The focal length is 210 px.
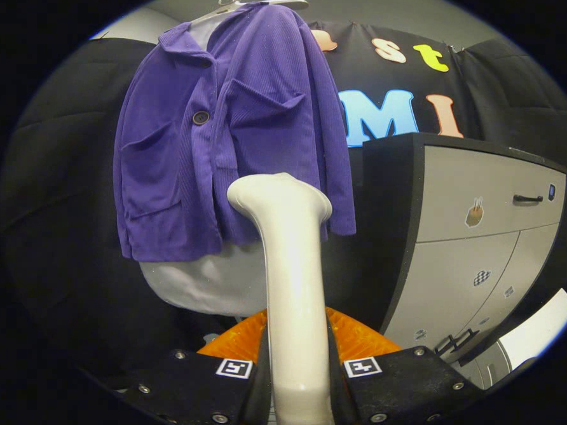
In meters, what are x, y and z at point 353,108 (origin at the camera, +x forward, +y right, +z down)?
(0.725, 0.277, -0.498)

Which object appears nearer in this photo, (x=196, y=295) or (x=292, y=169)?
(x=292, y=169)

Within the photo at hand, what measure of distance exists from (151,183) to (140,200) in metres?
0.035

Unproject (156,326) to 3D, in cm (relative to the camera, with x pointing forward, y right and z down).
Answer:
(68.8, -60.7, 59.0)

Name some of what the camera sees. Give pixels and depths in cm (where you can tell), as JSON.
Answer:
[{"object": "garment steamer", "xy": [291, 281], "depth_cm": 11.0}, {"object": "purple jacket", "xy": [227, 141], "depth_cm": 22.5}, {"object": "pale undergarment", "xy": [202, 281], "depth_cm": 28.5}, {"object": "hanger", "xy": [288, 2]}, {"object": "grey cabinet", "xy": [475, 237], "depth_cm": 22.4}]

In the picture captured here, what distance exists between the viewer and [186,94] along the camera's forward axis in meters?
0.233

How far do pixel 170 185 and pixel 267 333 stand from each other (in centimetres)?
24.2

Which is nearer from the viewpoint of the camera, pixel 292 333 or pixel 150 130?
pixel 292 333

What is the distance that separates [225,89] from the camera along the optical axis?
8.50 inches

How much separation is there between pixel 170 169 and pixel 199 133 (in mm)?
74

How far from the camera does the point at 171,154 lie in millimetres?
249

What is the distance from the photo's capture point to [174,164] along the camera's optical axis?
249mm

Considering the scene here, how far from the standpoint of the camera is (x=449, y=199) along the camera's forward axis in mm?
222

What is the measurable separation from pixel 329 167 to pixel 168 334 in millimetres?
1071

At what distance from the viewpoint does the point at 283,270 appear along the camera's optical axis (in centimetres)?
11.5

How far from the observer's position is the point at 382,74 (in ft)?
2.148

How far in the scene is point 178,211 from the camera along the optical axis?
25.3 cm

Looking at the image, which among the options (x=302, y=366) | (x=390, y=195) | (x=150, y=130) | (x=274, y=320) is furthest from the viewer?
(x=390, y=195)
